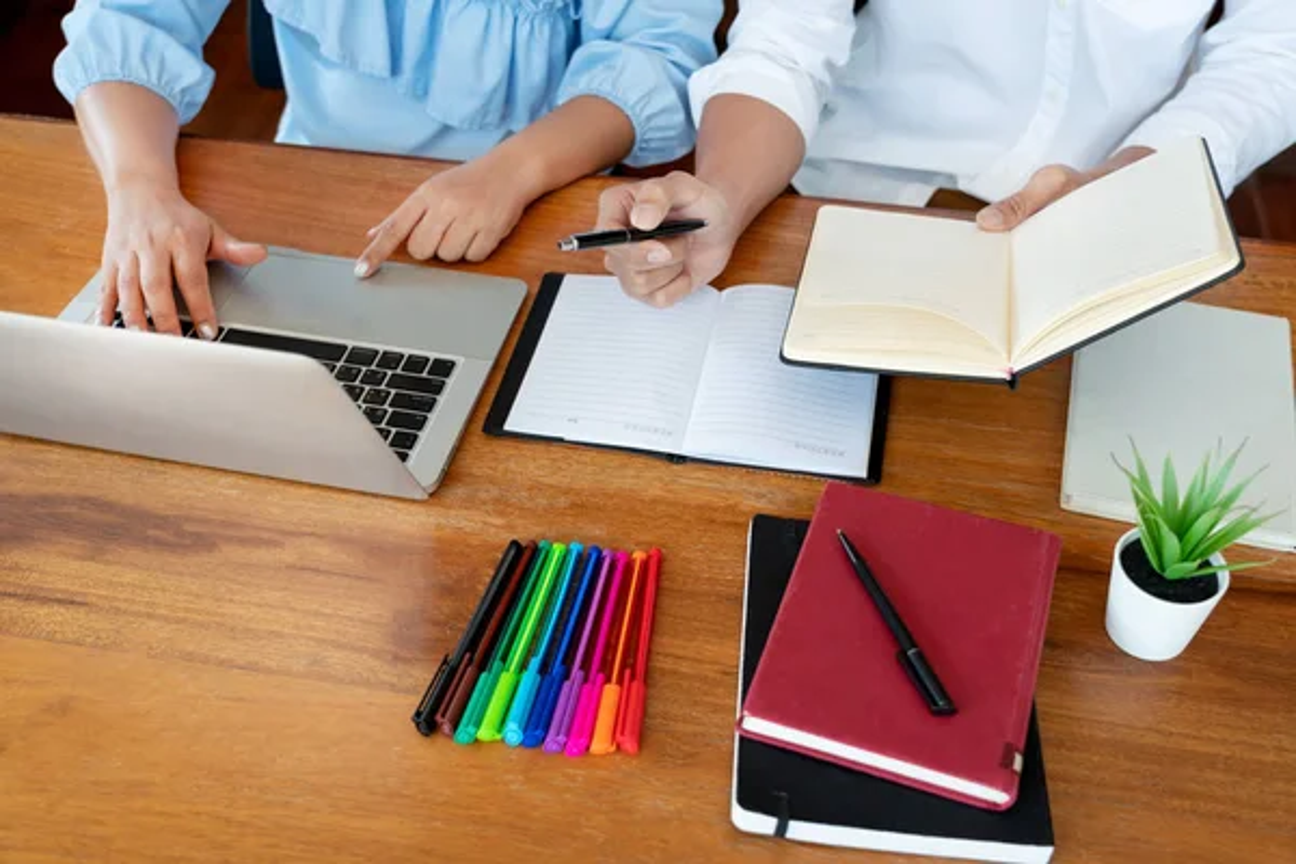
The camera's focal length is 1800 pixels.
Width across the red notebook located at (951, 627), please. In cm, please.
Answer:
14.8 centimeters, roughly.
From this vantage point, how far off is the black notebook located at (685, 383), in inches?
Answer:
45.3 inches or so.
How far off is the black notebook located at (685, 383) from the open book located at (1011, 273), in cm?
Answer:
It comes to 22.0 centimeters.
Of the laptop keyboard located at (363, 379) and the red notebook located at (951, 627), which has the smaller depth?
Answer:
The red notebook sits closer.
